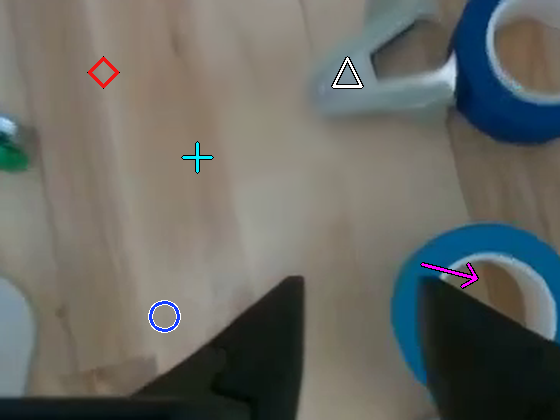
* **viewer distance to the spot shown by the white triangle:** 18.6 centimeters
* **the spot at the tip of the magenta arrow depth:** 18.3 centimeters
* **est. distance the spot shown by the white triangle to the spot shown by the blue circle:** 11.8 centimeters
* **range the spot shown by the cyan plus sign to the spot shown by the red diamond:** 5.5 centimeters
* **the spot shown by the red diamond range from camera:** 21.3 centimeters
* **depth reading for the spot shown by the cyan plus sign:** 20.4 centimeters
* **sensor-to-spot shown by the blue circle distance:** 20.0 centimeters
